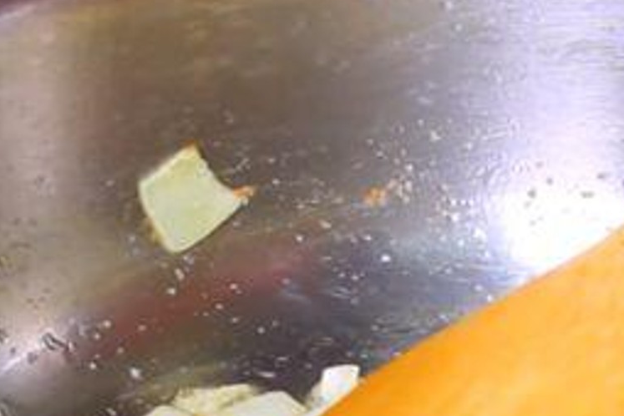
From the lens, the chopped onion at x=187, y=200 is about 47.1 centimetres away.
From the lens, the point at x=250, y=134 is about 47.3 centimetres away.
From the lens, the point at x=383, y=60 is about 47.4 centimetres away.
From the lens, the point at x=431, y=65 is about 47.7 centimetres away.
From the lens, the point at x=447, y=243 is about 48.1 centimetres away.
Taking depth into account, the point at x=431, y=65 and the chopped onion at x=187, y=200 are 4.1 centimetres apart.
